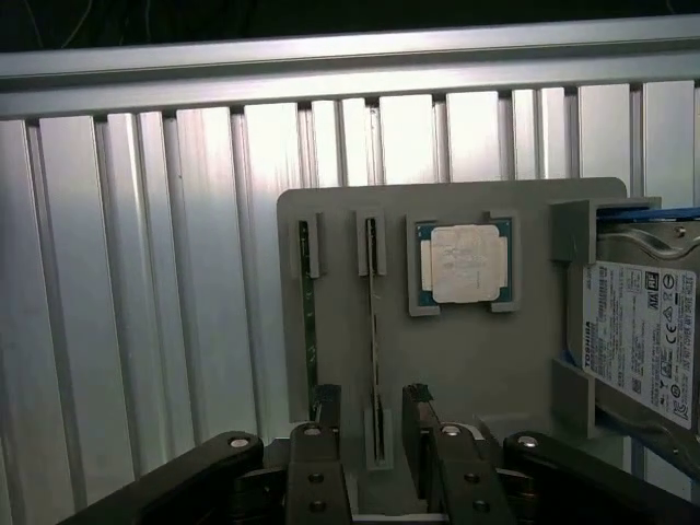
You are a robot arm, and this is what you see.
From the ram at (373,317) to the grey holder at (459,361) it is 6 cm.
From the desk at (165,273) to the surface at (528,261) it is 22 cm.
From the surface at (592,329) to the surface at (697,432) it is 7 cm.
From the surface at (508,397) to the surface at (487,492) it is 20 cm.
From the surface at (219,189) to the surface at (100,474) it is 19 cm.
